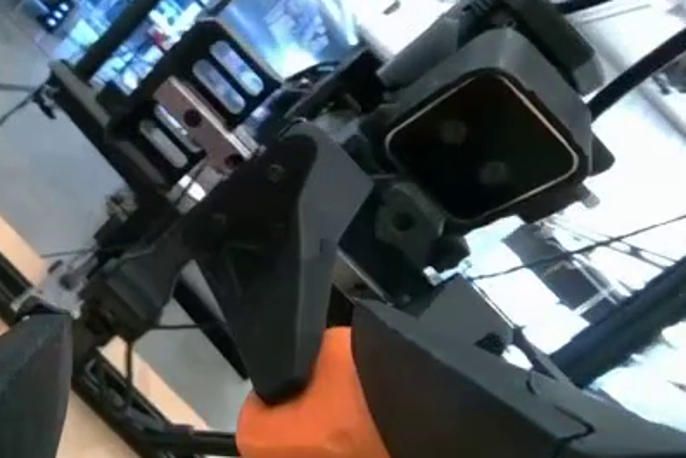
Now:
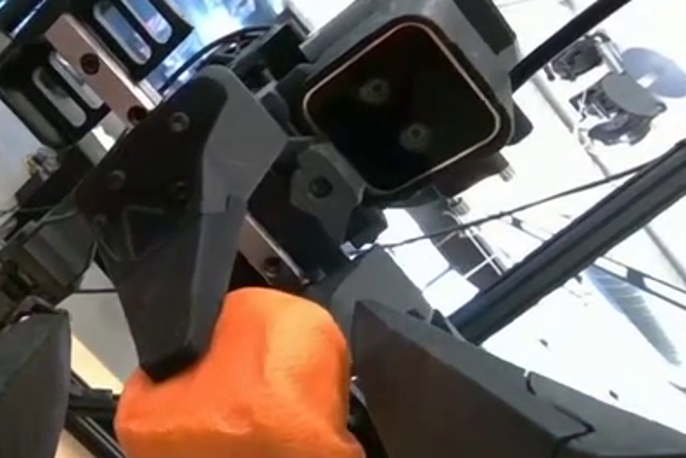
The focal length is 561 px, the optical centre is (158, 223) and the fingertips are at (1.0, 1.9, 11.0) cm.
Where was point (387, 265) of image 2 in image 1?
[469, 291]
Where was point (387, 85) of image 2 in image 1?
[465, 126]
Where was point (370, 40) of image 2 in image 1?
[448, 88]
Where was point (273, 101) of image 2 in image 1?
[357, 141]
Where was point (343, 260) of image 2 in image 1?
[426, 285]
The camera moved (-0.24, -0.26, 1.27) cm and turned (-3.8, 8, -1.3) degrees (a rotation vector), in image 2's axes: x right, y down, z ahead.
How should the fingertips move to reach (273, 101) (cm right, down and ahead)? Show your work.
In image 1: (357, 141)
Lens distortion: small
With the camera's turn undone = (357, 141) rotated by (3.8, -8, 1.3) degrees = (276, 110)
Shift in y = 110 - 101 = 9 px, too small to triangulate
Depth by eye ≈ 17.8 cm
Right of the camera = (x - centre x) · depth / focal length = (273 - 158) · 17.8 / 561 = 3.6 cm
Down from the camera = (y - centre y) · depth / focal length = (101 - 223) · 17.8 / 561 = -3.9 cm
From the fingertips = (right, down, depth) - fingertips = (3.6, -3.9, 17.8) - (1.0, 1.9, 11.0) = (2.6, -5.8, 6.8) cm
Between the fingers? no
